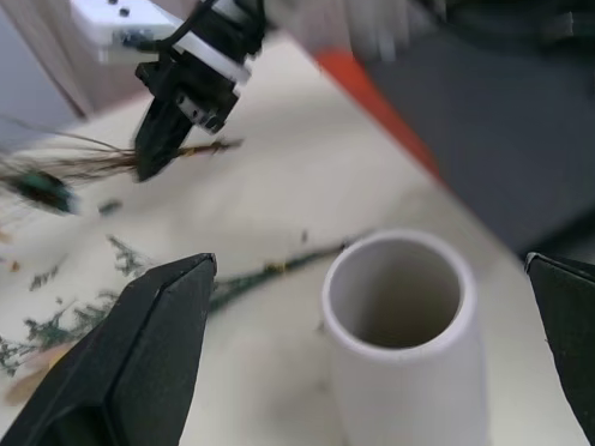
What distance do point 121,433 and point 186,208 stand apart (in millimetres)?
383

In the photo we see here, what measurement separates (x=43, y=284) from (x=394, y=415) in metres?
0.34

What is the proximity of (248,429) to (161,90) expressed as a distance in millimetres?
227

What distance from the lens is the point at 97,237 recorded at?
43.5 cm

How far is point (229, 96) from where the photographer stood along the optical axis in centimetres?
33.6

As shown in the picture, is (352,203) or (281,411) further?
(352,203)

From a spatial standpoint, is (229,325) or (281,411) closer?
(281,411)

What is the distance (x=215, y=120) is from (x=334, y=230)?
0.12 meters

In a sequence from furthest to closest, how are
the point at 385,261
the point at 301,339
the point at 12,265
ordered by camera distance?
the point at 12,265
the point at 301,339
the point at 385,261

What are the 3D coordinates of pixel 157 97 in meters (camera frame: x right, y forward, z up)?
(-0.095, 0.328, 0.085)

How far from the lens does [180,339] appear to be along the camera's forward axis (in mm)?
81

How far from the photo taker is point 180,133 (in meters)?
0.35

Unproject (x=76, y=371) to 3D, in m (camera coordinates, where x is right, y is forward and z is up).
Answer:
(-0.029, 0.063, -0.020)

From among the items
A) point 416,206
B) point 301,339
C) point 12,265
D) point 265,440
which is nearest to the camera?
point 265,440

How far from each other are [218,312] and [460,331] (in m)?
0.22

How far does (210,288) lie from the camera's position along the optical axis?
0.10 m

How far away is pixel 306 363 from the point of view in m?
0.30

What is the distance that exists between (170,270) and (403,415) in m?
0.13

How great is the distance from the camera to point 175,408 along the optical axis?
7.8 cm

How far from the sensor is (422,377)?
16.4cm

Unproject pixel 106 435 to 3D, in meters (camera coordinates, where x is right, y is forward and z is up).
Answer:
(-0.025, 0.061, -0.028)

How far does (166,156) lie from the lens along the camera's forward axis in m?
0.36

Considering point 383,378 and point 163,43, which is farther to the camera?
point 163,43
